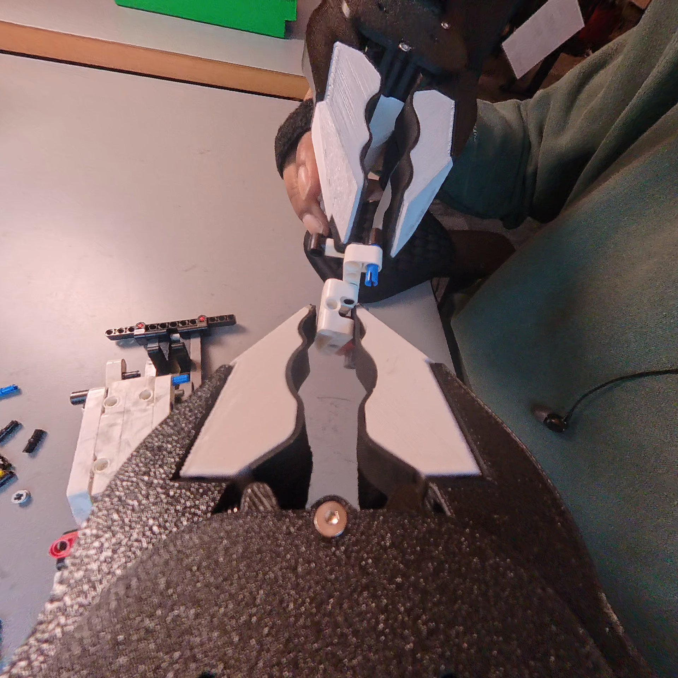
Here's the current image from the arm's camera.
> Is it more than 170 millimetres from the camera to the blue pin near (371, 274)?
no
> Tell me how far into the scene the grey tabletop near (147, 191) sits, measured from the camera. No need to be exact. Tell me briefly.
332 millimetres.
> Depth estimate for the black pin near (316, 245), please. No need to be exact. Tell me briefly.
122 millimetres.
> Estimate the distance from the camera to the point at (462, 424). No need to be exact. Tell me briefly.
Depth: 75 millimetres.
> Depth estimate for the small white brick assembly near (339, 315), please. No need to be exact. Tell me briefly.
Roughly 123 millimetres from the viewpoint.
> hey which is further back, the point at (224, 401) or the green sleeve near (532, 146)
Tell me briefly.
the green sleeve near (532, 146)
